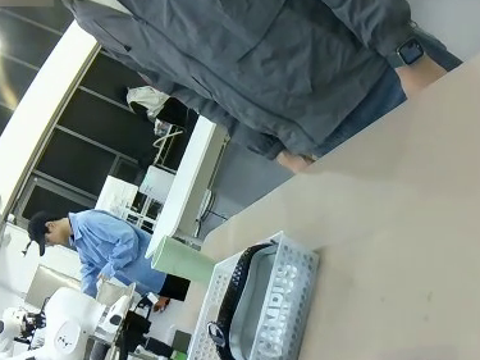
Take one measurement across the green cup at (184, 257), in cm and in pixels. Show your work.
True size ~ 7.4 cm
Opposite edges: (178, 276), (188, 246)
Apparent size = sqrt((188 - 178)**2 + (276 - 246)**2) = 32 px
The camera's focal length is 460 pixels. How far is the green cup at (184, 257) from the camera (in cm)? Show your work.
Depth = focal length * true size / apparent size = 460 * 7.4 / 32 = 106.4 cm
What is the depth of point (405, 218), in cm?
54.4
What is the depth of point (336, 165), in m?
0.774
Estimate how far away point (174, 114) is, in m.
5.342
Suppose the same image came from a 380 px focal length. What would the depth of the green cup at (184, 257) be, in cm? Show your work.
Depth = focal length * true size / apparent size = 380 * 7.4 / 32 = 87.9 cm
